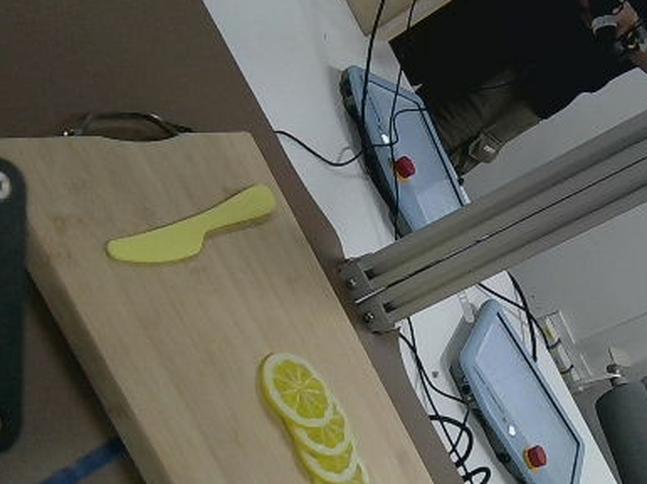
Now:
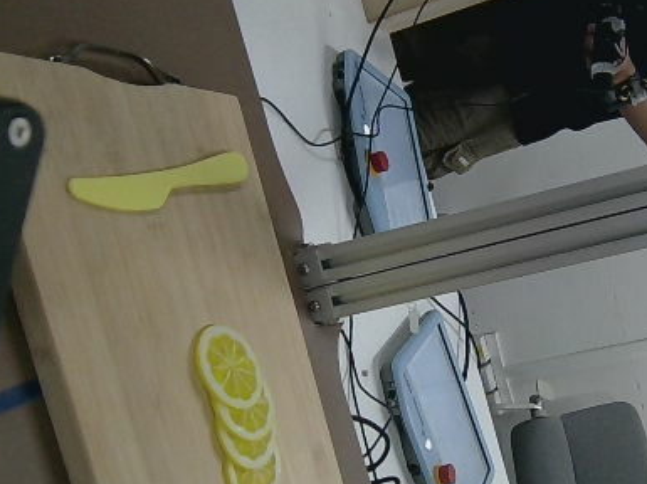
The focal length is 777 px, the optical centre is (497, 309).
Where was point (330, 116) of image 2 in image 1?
[347, 134]
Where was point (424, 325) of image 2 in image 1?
[483, 315]
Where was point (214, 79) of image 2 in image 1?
[223, 121]
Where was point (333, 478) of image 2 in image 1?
[422, 478]
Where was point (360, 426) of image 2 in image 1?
[440, 424]
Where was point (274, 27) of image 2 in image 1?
[275, 60]
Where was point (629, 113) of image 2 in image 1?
[642, 61]
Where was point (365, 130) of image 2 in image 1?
[384, 139]
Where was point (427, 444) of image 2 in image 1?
[511, 430]
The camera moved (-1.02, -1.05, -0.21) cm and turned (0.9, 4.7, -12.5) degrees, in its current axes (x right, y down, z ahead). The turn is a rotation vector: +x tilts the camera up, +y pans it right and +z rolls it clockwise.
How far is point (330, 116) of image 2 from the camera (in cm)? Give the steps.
In image 1: (347, 134)
Lens distortion: small
Corrected for the turn = (347, 134) rotated by (-0.9, -4.7, 12.5) degrees = (322, 108)
Parallax in x = 322 - 330 = -8 px, too small to triangulate
Depth: about 103.9 cm
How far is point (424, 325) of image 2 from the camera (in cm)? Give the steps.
In image 1: (483, 315)
Lens distortion: small
Corrected for the turn = (483, 315) rotated by (-0.9, -4.7, 12.5) degrees = (417, 317)
Parallax in y = 317 - 325 = -8 px, too small to triangulate
Depth: about 112.2 cm
